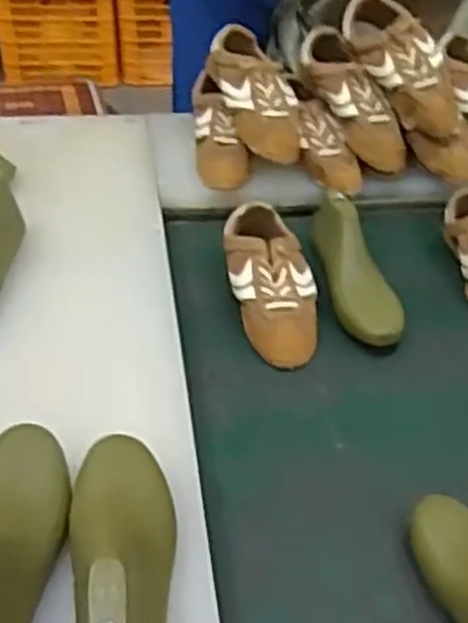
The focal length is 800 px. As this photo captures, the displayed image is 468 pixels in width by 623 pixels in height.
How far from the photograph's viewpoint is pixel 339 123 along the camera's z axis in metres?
1.203

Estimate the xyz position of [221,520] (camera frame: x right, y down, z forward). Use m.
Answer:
(-0.011, 0.200, 0.764)

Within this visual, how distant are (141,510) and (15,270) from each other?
0.418 m

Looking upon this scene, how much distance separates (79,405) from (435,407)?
15.26 inches

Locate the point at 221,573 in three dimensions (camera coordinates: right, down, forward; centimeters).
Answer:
(-1.1, 23.8, 71.9)

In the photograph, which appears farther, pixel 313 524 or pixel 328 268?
pixel 328 268

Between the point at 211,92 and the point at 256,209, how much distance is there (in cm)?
27.8

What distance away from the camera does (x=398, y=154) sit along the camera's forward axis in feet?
3.800

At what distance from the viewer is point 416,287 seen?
1.043m

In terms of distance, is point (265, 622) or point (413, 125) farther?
point (413, 125)

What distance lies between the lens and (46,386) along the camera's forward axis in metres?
0.828

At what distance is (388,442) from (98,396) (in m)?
0.309

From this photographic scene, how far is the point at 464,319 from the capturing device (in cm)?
101.1

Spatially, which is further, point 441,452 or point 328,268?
point 328,268

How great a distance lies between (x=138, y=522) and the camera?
0.665 m

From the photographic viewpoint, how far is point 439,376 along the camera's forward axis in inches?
36.50

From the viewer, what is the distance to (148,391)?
0.826 m

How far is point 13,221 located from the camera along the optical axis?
1.002 meters

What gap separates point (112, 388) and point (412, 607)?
36.4 centimetres

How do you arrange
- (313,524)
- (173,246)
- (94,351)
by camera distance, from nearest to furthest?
(313,524)
(94,351)
(173,246)

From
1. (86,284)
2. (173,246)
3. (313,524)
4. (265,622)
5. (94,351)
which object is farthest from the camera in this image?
(173,246)

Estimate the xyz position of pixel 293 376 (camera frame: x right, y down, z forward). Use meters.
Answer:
(0.070, 0.077, 0.931)

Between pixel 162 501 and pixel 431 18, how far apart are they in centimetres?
151.7
